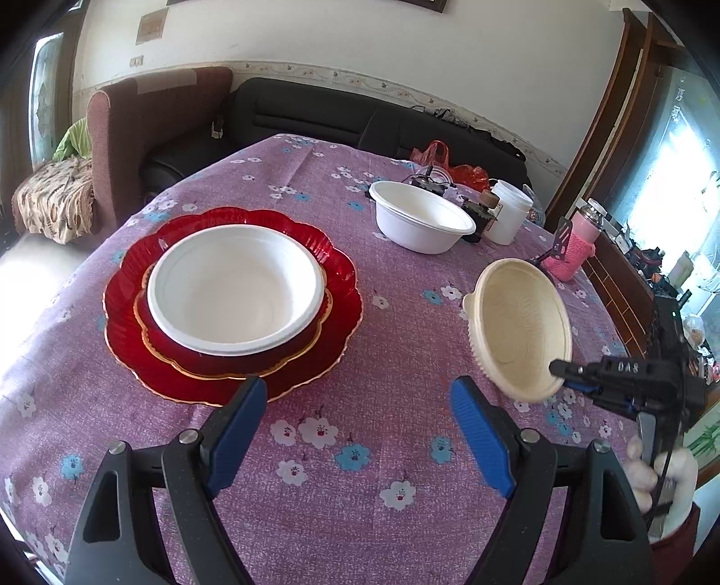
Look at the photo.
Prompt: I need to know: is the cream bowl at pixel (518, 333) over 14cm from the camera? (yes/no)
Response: Yes.

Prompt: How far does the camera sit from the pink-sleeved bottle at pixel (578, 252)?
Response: The distance between the lens and the pink-sleeved bottle at pixel (578, 252) is 42.1cm.

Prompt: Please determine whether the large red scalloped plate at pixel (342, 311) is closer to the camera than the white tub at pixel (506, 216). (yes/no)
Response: Yes.

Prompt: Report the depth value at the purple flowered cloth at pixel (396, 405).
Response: Measured from the camera, the purple flowered cloth at pixel (396, 405) is 20.6cm away.

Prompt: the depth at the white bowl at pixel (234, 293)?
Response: From the lens, the white bowl at pixel (234, 293) is about 22.1cm away.

